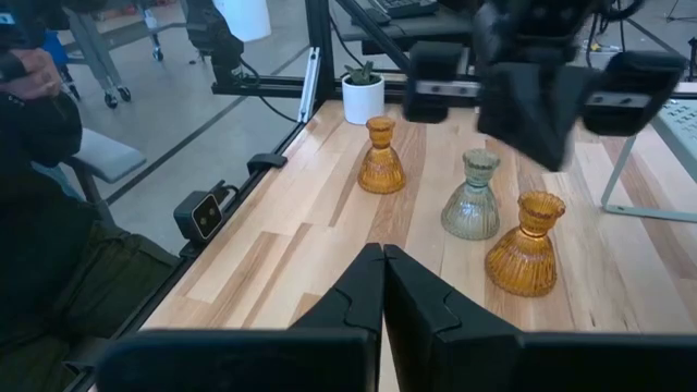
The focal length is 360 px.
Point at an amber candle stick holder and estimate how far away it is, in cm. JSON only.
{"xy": [521, 262], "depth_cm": 33.4}
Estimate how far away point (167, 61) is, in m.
3.66
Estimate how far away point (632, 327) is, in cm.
30.7
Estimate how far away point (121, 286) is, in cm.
42.6
